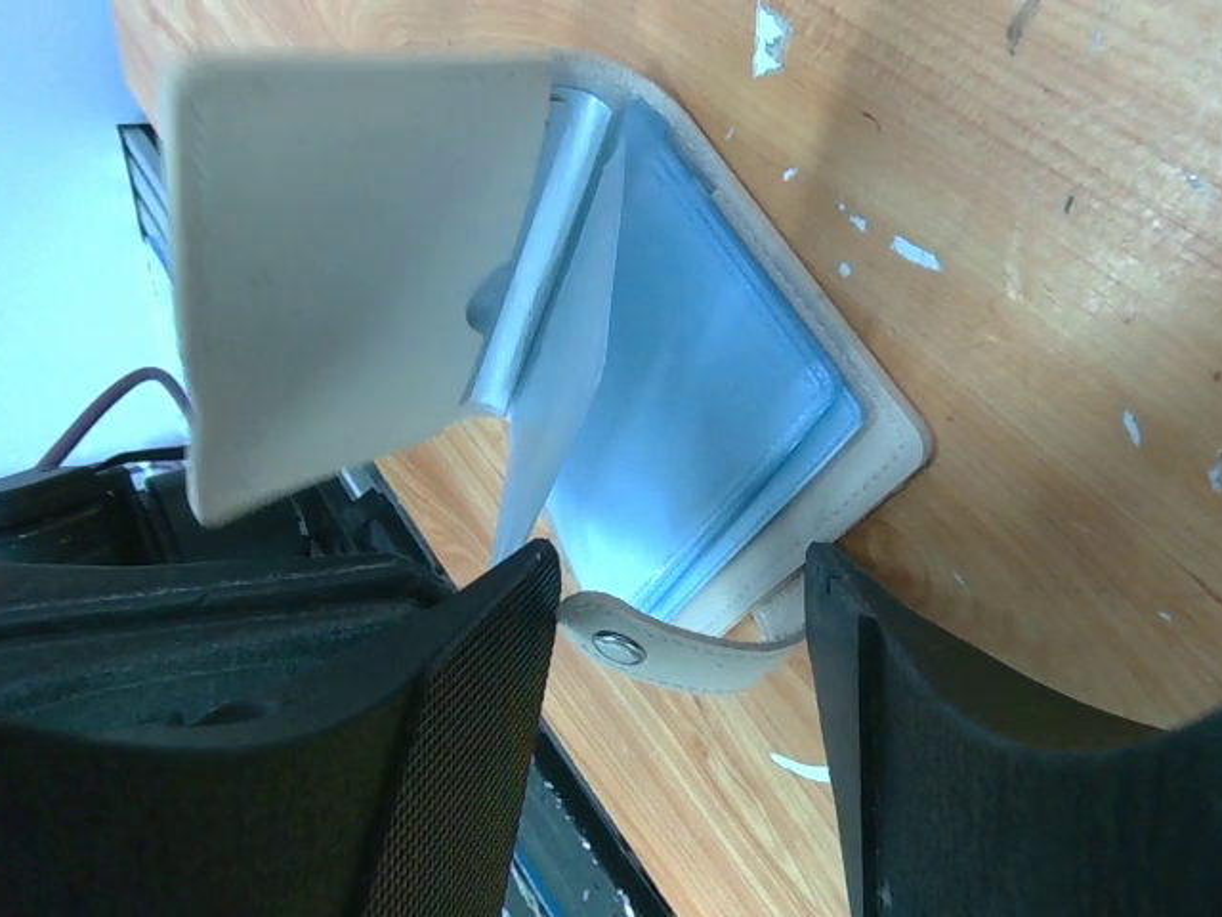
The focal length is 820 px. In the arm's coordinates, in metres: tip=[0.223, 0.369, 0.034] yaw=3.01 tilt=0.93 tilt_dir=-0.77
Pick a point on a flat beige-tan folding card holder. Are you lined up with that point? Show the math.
Flat beige-tan folding card holder: at (718, 402)
Spot straight below the gripper: (684, 561)
Gap right in the image ≈ -0.006 m, ignoring height (the point only appears right of the landing spot because of the viewpoint)
Gap up in the image ≈ 0.027 m
Image right, in the arm's axes = (cos(yaw), sin(yaw)) = (cos(3.01), sin(3.01)) = (-0.991, 0.131)
Image up, in the arm's axes = (-sin(yaw), cos(yaw)) = (-0.131, -0.991)
Move = gap right × image right + gap up × image up = -0.006 × (-0.991, 0.131) + 0.027 × (-0.131, -0.991) = (0.002, -0.028) m
Goal = tip + move = (0.223, 0.369) + (0.002, -0.028) = (0.225, 0.341) m
Length of the move = √(0.002² + (-0.028)²) = 0.028 m
Lined up (within 0.02 m)? 0.028 ≥ 0.02, so no
